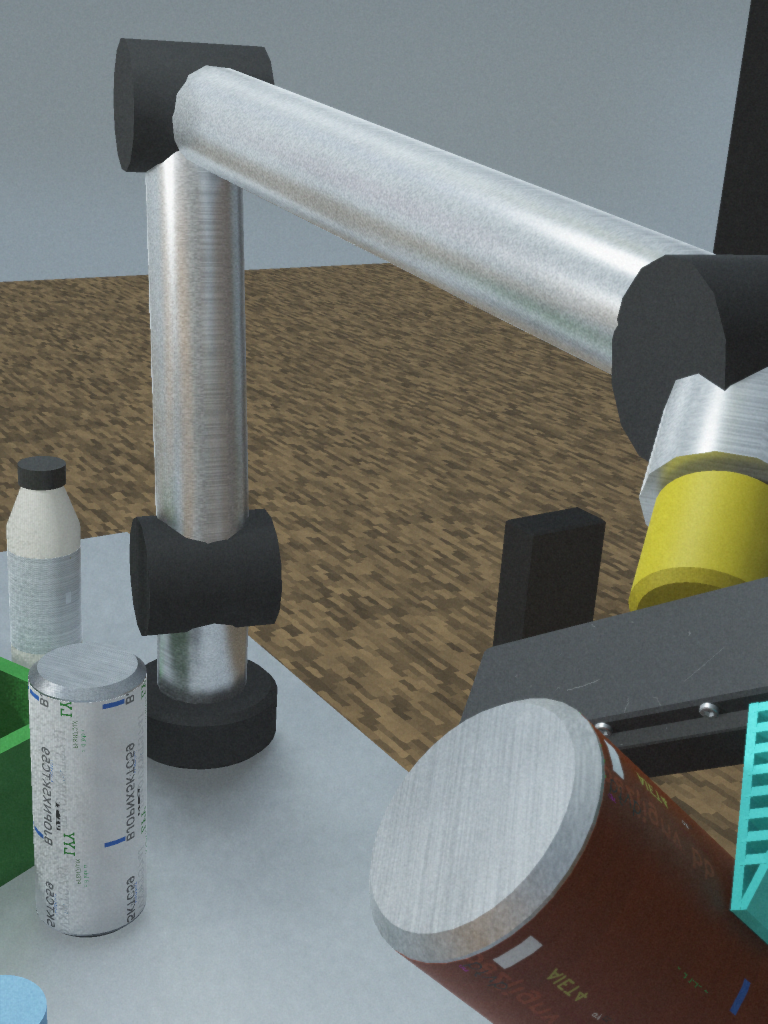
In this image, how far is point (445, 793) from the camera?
0.300 m

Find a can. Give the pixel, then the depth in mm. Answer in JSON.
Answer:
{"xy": [89, 787], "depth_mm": 591}

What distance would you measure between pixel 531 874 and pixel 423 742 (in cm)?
182.0

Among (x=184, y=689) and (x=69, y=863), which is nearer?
(x=69, y=863)

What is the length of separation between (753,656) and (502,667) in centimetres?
9.3

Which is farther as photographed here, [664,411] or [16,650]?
[16,650]

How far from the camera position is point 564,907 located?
0.263 m

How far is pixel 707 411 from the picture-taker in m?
0.396

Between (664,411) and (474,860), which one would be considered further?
(664,411)

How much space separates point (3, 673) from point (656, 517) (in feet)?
1.442

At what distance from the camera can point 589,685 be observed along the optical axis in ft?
1.212

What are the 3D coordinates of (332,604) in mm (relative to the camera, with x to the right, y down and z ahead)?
(-99, 178, 2524)

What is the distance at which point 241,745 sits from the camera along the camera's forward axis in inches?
30.30

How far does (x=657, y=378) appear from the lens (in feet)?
1.422

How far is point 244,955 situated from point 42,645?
309 millimetres

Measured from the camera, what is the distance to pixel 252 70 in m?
0.701

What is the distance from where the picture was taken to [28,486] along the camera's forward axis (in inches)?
32.58

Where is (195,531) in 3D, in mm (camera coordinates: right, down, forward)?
(-106, 11, 739)
